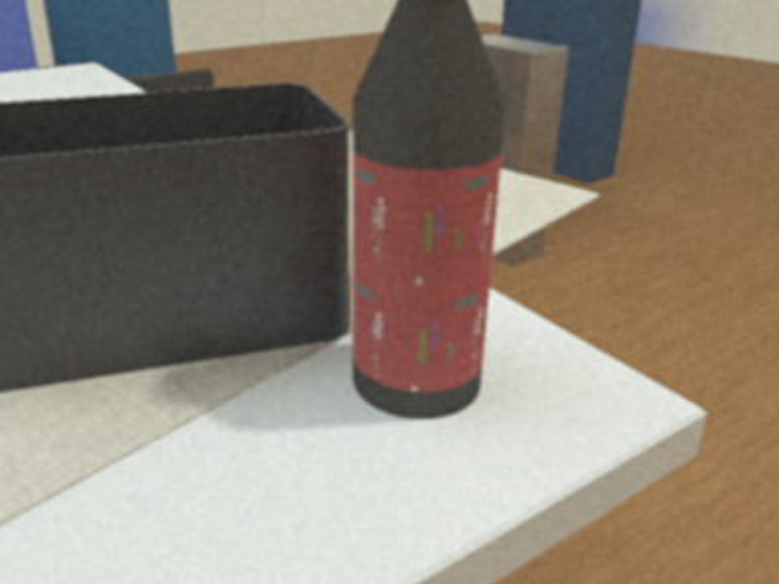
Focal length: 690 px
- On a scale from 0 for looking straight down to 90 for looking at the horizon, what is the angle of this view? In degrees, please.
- 61 degrees
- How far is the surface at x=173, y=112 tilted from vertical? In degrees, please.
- 0 degrees
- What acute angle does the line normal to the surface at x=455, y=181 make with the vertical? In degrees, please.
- 90 degrees
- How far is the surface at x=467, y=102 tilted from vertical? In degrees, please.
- 25 degrees
